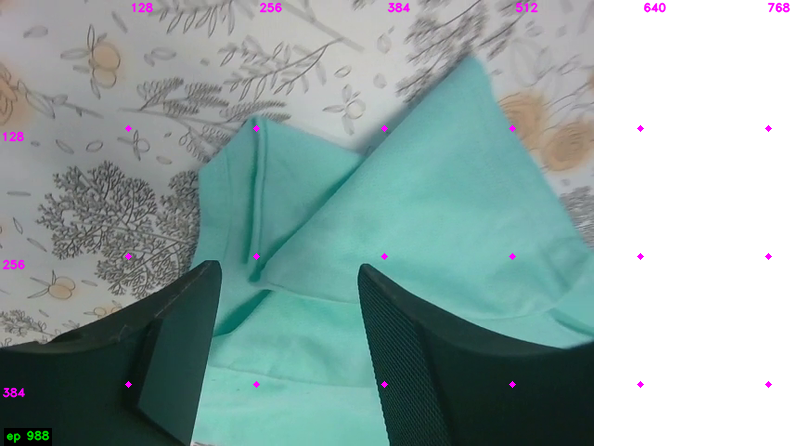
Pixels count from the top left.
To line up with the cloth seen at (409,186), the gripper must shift right.
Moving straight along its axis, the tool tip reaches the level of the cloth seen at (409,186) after 0.049 meters.
